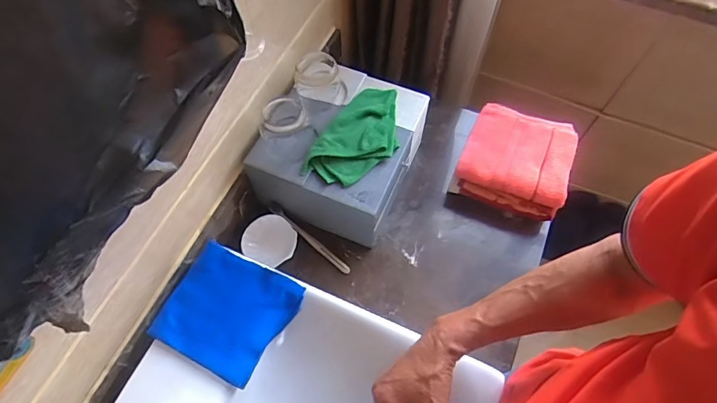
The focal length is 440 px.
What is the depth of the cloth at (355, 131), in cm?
71.2
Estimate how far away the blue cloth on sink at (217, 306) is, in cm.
59.2
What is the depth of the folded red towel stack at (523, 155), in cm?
79.6
